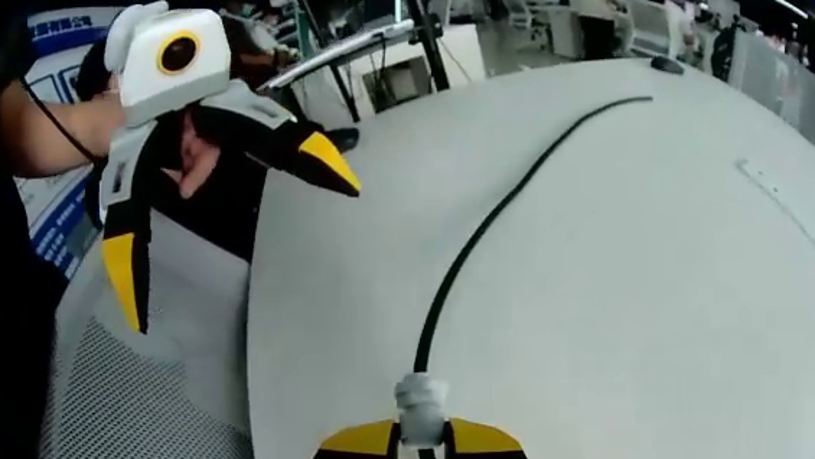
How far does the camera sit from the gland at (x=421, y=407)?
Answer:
11.5 cm
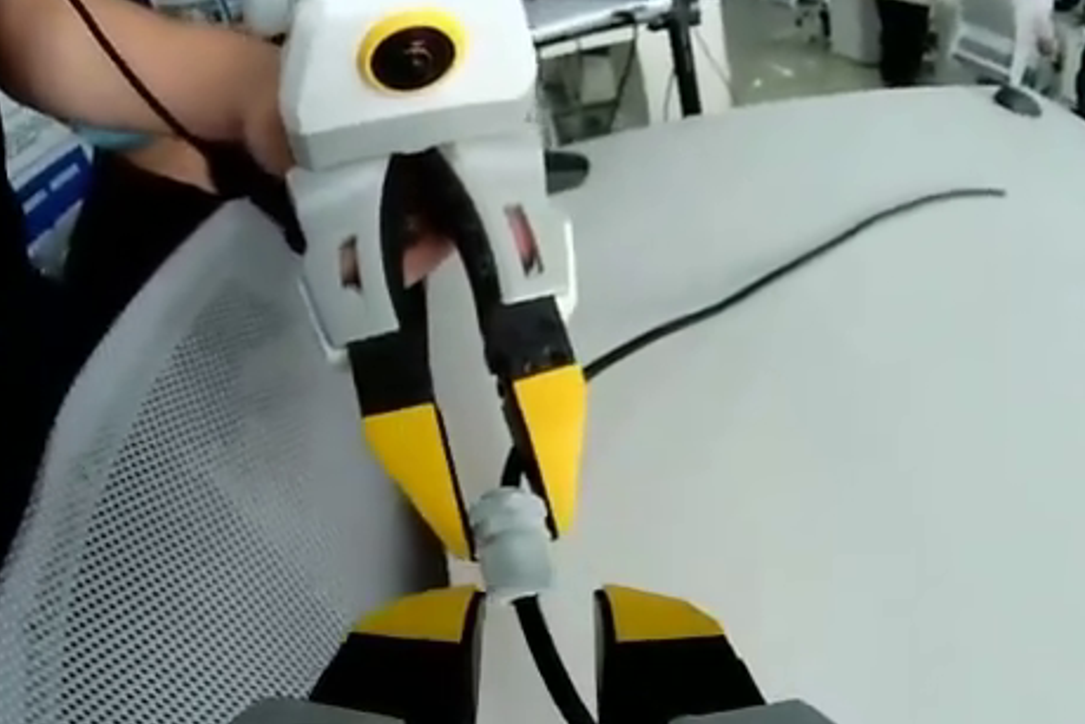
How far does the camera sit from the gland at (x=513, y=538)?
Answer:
12.3 cm
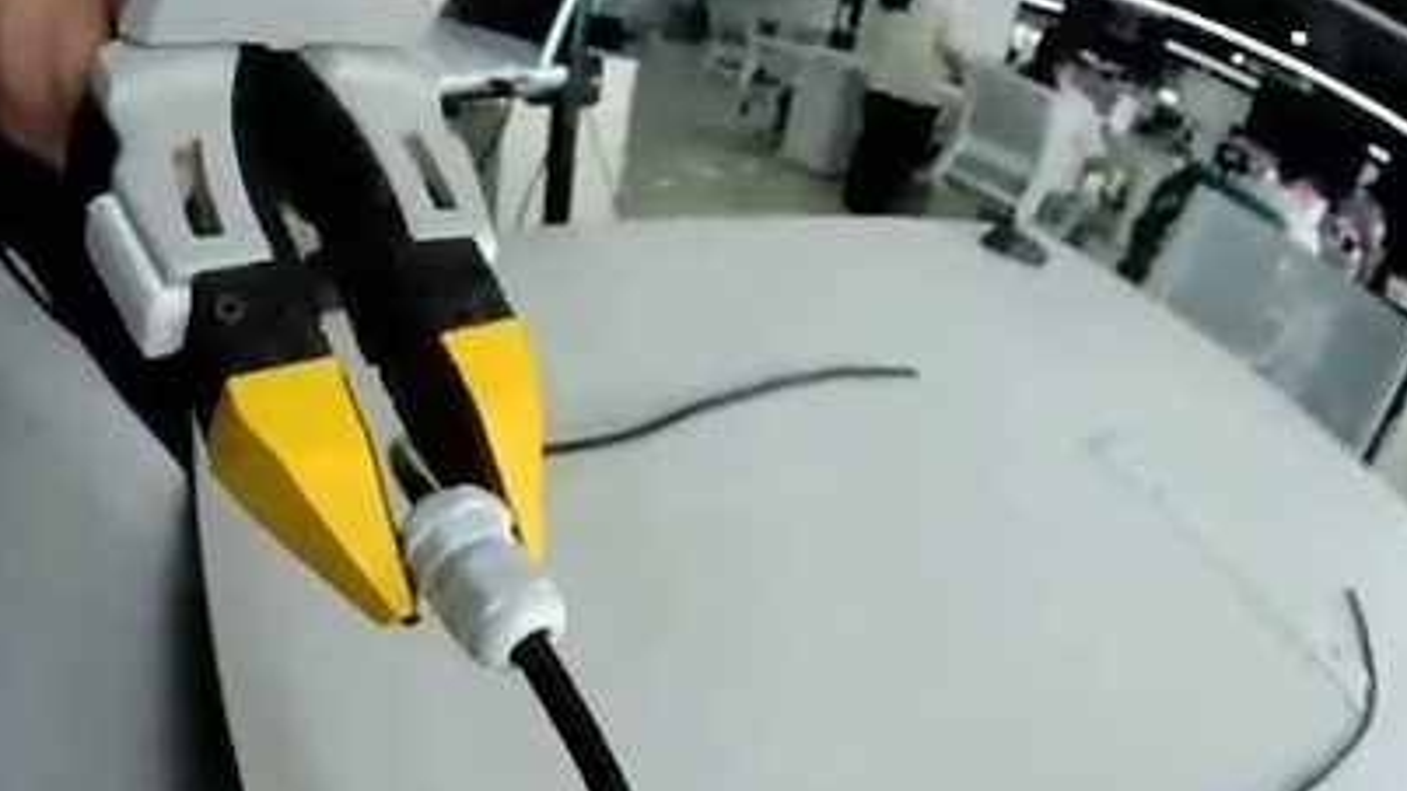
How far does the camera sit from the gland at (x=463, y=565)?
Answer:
11.8 cm
